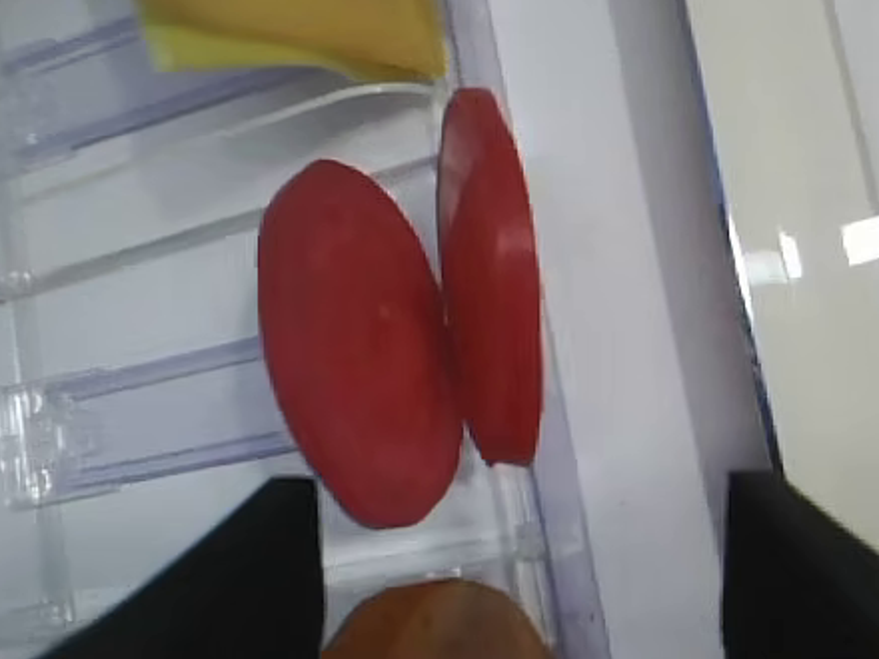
so is the red tomato slice located at (350, 302) left of the tool tip or what
Yes or no? Yes
how far do I still have to push forward to be even with the red tomato slice located at (350, 302) About 9.9cm
